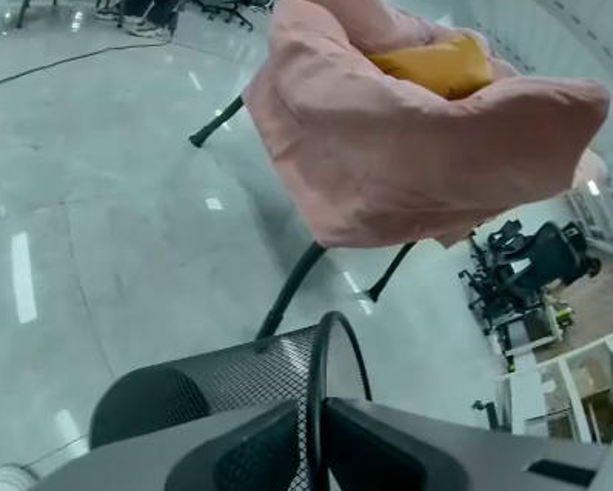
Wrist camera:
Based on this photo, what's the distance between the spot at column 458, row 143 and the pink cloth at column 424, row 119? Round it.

4 centimetres.

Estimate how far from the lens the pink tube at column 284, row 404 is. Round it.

Pink tube not found.

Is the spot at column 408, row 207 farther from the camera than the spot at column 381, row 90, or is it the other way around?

The spot at column 408, row 207.

